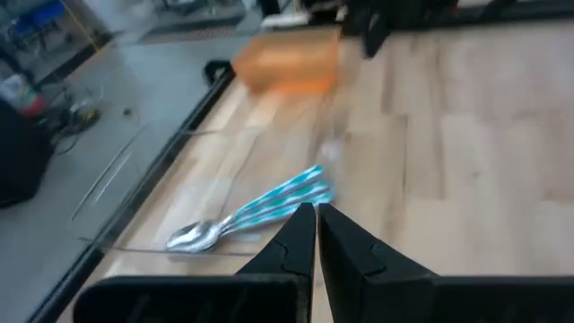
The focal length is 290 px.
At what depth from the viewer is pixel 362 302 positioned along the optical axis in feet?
0.20

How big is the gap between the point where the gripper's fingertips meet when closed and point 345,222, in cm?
2.5

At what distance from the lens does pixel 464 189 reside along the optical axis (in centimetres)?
33.1

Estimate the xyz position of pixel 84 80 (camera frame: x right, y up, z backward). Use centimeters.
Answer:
(-231.4, 94.6, -324.8)

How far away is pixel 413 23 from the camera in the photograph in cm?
61.1

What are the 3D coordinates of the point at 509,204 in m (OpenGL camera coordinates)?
(0.235, -0.043, -0.307)

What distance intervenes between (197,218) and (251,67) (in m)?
0.29

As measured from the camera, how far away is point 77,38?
3.91 m

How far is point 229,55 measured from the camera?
2.91m

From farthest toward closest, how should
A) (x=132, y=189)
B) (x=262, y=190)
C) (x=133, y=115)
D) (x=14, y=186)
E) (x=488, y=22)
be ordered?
(x=133, y=115), (x=14, y=186), (x=488, y=22), (x=132, y=189), (x=262, y=190)

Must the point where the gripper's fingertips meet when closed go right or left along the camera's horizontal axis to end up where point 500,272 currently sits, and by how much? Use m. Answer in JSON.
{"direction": "right", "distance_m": 0.184}

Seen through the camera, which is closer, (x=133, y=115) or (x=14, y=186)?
(x=14, y=186)

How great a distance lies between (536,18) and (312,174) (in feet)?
1.81

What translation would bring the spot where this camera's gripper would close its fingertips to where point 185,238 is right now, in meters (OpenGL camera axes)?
(-0.129, -0.065, -0.221)

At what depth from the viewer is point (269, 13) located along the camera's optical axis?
192.8 cm

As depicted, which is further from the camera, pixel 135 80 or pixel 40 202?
pixel 135 80

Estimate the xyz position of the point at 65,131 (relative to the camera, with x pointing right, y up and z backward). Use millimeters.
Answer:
(-1967, 287, -2528)

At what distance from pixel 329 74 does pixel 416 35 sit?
0.782 ft

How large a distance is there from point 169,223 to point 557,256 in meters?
0.43

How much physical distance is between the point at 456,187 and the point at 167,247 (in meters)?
0.34

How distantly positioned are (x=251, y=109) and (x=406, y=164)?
297 mm

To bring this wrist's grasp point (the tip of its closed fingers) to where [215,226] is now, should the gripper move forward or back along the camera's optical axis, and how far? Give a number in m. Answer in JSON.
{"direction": "forward", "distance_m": 0.236}

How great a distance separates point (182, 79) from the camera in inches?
108.52

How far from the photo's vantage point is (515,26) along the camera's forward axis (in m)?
0.55

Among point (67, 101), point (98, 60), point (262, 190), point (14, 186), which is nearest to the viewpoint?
point (262, 190)

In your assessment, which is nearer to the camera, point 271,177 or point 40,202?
point 271,177

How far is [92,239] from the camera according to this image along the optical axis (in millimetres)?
382
